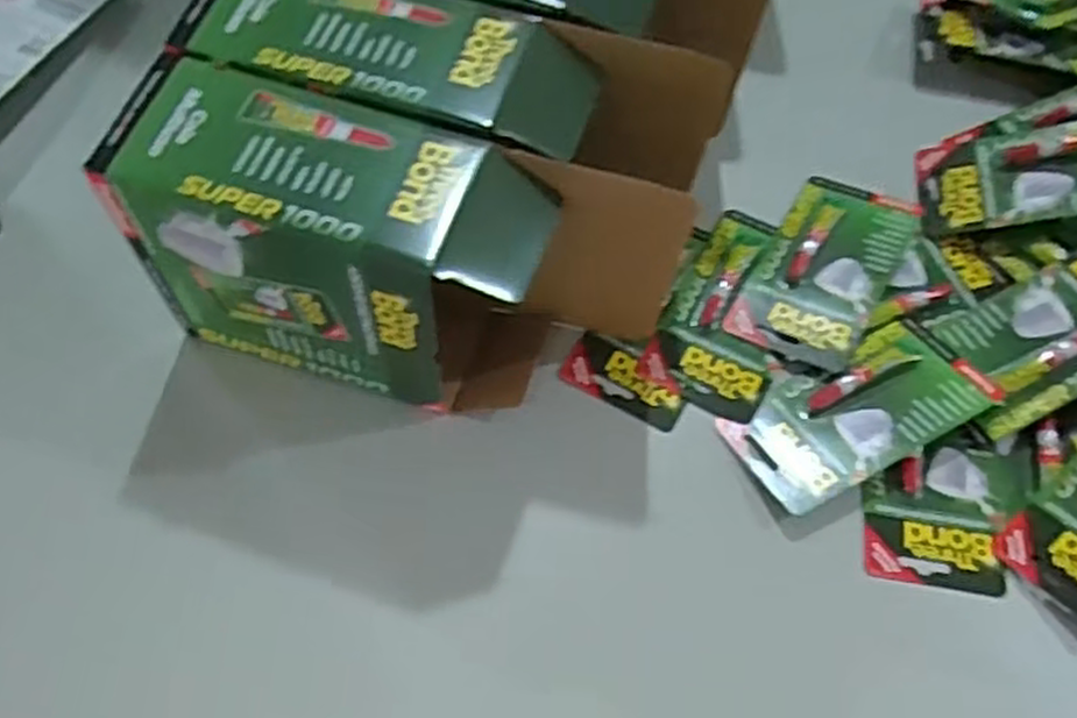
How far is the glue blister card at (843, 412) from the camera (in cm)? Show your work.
Edge pixels: (749, 473), (950, 359)
Physical size ~ 15.2 cm
Size in the image = sqrt((950 - 749)**2 + (473 - 359)**2) = 231 px
Focal length ~ 860 px
Depth = focal length * physical size / size in the image = 860 * 15.2 / 231 = 56.6 cm
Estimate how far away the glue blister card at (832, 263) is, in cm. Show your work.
Edge pixels: (870, 192), (778, 355)
Physical size ~ 13.5 cm
Size in the image = sqrt((870 - 778)**2 + (355 - 192)**2) = 187 px
Depth = focal length * physical size / size in the image = 860 * 13.5 / 187 = 62.1 cm
